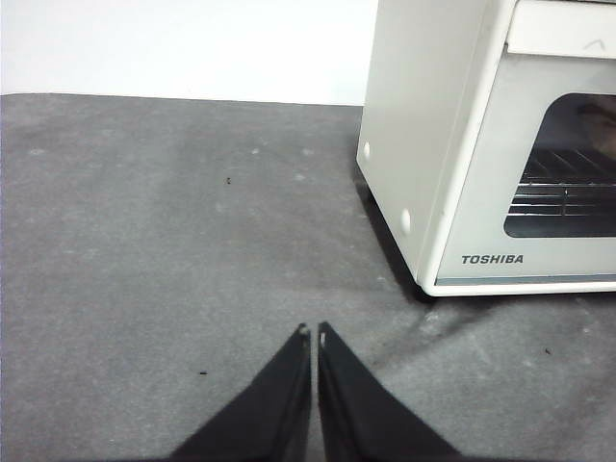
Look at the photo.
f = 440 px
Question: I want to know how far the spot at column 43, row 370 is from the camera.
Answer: Roughly 24.5 centimetres

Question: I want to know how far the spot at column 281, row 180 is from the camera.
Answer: Roughly 47.1 centimetres

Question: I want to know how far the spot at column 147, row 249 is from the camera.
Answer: Roughly 34.8 centimetres

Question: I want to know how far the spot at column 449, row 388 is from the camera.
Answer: Roughly 25.5 centimetres

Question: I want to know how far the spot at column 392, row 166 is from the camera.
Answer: Roughly 34.2 centimetres

